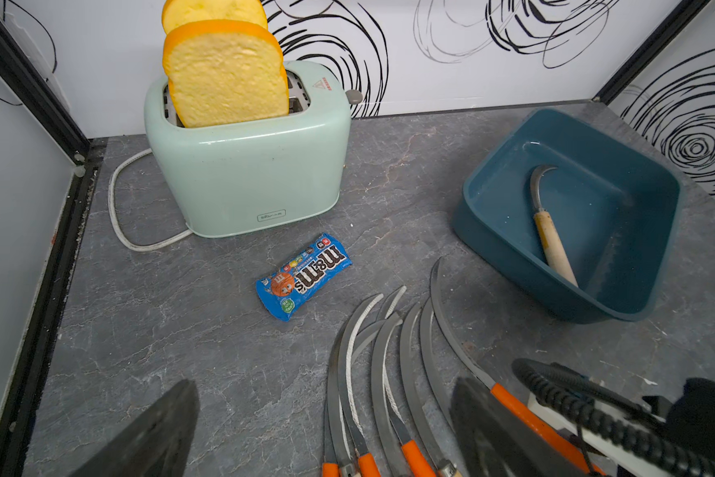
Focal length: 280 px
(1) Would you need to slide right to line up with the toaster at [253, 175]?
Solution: Nope.
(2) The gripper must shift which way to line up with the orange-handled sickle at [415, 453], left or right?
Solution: right
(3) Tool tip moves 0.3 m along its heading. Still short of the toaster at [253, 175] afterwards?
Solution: Nope.
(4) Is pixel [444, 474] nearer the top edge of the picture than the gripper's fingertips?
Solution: Nope.
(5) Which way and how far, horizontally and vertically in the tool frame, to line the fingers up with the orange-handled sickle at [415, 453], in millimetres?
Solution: right 92 / down 224
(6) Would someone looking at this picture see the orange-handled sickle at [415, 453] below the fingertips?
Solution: Yep.
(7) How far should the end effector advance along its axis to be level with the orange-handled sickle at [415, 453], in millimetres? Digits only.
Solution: 92
